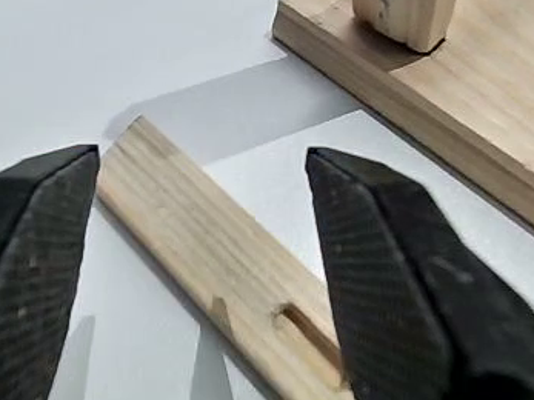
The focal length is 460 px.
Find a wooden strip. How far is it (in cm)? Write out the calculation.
Pixel: (259, 294)
Edges: (226, 335), (302, 265)
Size in the image = √((302 - 226)² + (335 - 265)²) = 103 px
Physical size ≈ 3.7 cm
Depth = focal length · physical size / size in the image = 460 · 3.7 / 103 = 16.5 cm
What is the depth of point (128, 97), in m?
0.229
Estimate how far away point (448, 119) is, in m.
0.185
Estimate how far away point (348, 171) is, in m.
0.081
